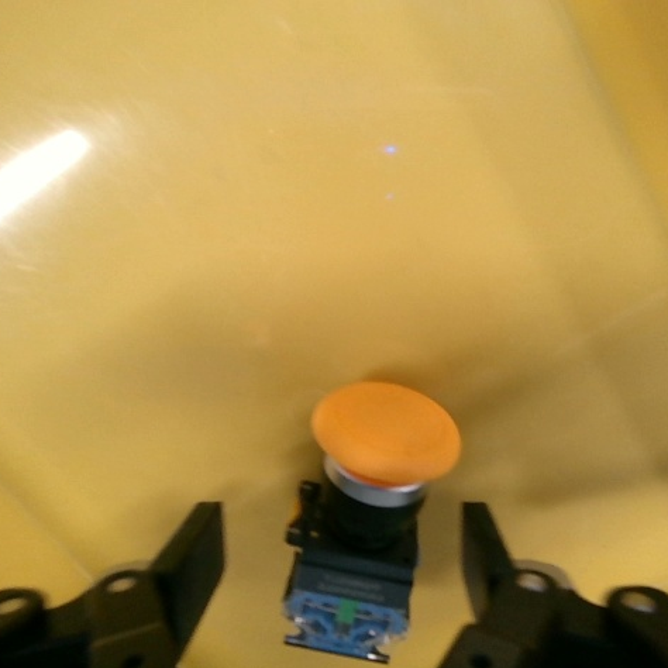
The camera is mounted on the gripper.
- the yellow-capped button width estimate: 3.6 cm
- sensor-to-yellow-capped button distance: 13.3 cm
